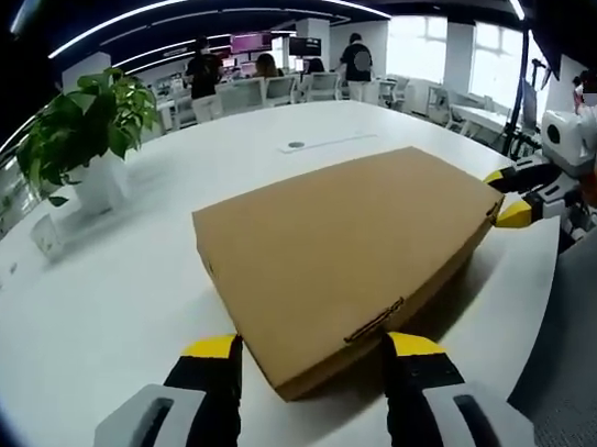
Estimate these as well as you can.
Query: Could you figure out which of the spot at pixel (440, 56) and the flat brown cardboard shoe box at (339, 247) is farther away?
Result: the spot at pixel (440, 56)
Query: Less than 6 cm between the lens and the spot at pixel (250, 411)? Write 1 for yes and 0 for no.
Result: 0
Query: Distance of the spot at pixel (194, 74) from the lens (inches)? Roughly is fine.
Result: 82 in
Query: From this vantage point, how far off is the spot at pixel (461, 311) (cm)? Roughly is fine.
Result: 19 cm
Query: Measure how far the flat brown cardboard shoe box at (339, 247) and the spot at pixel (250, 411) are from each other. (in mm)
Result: 148 mm
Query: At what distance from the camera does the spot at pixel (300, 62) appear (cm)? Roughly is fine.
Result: 327 cm
